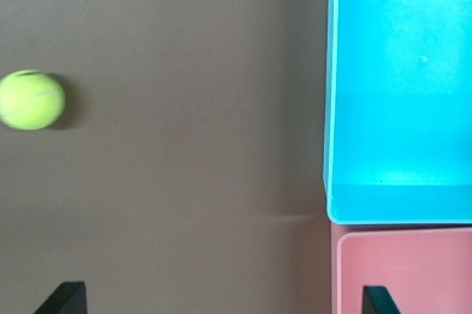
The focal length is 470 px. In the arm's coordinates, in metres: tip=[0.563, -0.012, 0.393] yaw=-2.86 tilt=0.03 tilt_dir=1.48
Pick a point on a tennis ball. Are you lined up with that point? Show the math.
Tennis ball: at (28, 98)
Where the gripper would land: (250, 127)
Error right in the picture ≈ -0.239 m
Error up in the picture ≈ 0.042 m
Picture right, in the arm's axes = (cos(yaw), sin(yaw)) = (cos(-2.86), sin(-2.86)) = (-0.961, -0.278)
Picture up, in the arm's axes = (-sin(yaw), cos(yaw)) = (0.278, -0.961)
Move = error right · picture right + error up · picture up = -0.239 · (-0.961, -0.278) + 0.042 · (0.278, -0.961) = (0.241, 0.026) m
Goal = tip + move = (0.563, -0.012) + (0.241, 0.026) = (0.804, 0.014) m
Distance to move = √(0.241² + 0.026²) = 0.242 m
Lined up (within 0.02 m)? 0.242 ≥ 0.02, so no
